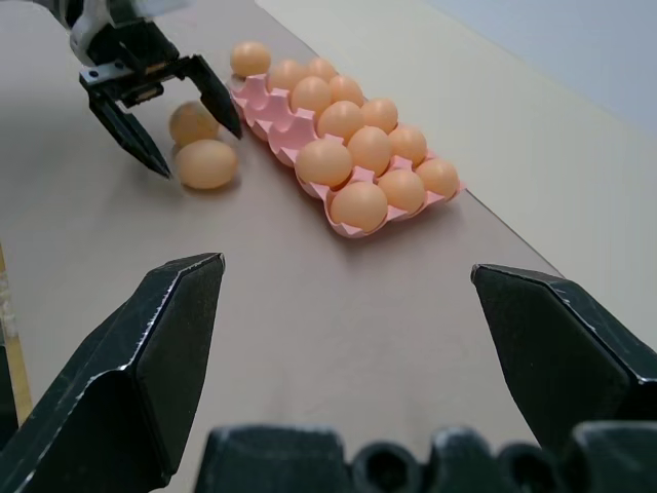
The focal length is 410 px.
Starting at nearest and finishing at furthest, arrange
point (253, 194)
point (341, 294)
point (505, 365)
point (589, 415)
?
point (589, 415)
point (505, 365)
point (341, 294)
point (253, 194)

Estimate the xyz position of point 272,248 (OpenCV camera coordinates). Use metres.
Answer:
(-0.036, 0.002, 0.296)

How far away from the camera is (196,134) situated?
0.343 m

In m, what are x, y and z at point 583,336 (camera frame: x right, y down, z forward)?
(0.042, 0.015, 0.064)

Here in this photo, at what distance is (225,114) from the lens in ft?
1.134

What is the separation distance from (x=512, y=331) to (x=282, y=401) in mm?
161

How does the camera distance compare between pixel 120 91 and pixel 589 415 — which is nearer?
pixel 589 415

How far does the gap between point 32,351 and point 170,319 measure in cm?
20.9

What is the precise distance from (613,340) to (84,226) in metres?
0.306

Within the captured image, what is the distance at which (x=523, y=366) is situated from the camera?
0.081 m

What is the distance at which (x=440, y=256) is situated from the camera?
0.321 meters

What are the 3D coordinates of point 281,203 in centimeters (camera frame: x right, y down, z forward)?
(-3.3, -3.3, 33.1)

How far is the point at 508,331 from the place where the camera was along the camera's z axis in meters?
0.086

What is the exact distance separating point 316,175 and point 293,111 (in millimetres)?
110

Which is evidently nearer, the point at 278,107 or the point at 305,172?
the point at 305,172

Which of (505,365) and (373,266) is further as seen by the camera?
(373,266)

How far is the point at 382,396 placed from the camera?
22.9 centimetres

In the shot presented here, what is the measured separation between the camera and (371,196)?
0.295m

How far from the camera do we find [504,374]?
0.088 meters

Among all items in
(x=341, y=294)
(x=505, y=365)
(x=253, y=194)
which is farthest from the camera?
(x=253, y=194)

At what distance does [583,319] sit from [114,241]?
281 millimetres

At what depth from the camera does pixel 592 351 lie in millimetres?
63

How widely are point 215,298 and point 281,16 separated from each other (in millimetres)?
646
